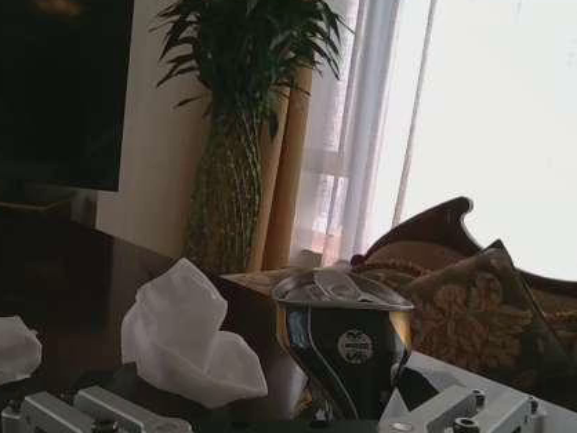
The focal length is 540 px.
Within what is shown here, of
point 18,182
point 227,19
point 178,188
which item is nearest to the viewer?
point 227,19

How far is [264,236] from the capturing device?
281.7cm

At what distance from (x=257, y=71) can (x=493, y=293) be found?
1.225 metres

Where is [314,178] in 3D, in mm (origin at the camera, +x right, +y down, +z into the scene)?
(131, -195, 2869)

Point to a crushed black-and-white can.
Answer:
(344, 334)

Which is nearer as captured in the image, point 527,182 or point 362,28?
point 527,182

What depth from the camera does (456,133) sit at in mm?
2343

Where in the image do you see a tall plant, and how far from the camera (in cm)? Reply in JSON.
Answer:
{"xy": [238, 80], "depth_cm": 210.9}

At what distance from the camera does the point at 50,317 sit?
404 millimetres

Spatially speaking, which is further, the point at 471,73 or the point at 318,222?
the point at 318,222

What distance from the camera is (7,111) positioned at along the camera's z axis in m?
2.284

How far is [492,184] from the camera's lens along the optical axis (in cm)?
224.5

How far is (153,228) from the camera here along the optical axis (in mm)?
2933

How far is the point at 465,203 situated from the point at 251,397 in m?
1.522

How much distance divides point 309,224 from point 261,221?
0.927ft

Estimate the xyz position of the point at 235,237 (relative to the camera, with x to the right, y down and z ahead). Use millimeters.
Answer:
(-221, 91, 2238)

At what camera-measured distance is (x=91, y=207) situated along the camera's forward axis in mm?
2658

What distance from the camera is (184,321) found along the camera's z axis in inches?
12.19

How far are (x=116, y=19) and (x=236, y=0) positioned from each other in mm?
681
